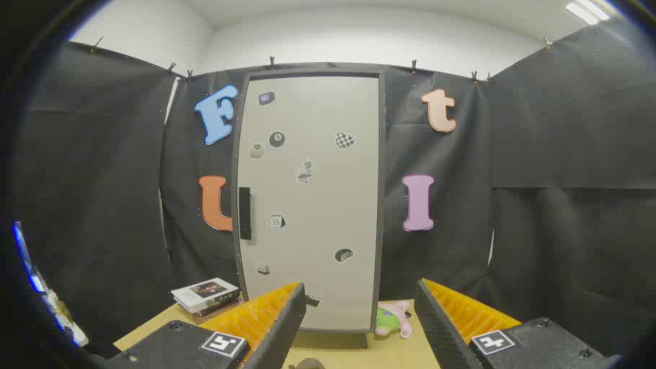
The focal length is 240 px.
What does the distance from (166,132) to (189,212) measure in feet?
1.870

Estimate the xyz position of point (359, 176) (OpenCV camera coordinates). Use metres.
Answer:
(0.075, -0.021, 0.564)

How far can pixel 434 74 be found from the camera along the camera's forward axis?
1109 millimetres

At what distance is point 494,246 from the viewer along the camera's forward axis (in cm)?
108.0

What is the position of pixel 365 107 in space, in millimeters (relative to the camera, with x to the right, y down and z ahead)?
(90, -225, 568)

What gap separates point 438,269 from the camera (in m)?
1.061

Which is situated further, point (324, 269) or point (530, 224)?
point (530, 224)

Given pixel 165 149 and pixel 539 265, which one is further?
pixel 165 149

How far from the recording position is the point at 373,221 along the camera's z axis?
55.8cm

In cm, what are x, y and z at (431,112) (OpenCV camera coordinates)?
(52.6, -44.0, 109.8)

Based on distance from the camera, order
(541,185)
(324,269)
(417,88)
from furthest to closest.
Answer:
1. (417,88)
2. (541,185)
3. (324,269)

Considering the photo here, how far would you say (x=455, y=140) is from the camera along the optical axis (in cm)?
107.3

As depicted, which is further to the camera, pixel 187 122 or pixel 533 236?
pixel 187 122

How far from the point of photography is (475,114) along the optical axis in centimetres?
111.1

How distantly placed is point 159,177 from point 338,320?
4.211 ft

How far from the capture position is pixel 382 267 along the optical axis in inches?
41.48

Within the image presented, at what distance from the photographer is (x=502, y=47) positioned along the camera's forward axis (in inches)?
44.30

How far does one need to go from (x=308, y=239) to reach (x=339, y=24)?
1.507 m

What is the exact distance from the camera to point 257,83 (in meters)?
0.585

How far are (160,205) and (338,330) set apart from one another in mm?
1248

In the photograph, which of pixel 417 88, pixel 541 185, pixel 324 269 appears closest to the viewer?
pixel 324 269

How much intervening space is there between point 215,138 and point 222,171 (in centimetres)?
21.4

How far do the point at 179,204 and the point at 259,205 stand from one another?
84.8cm
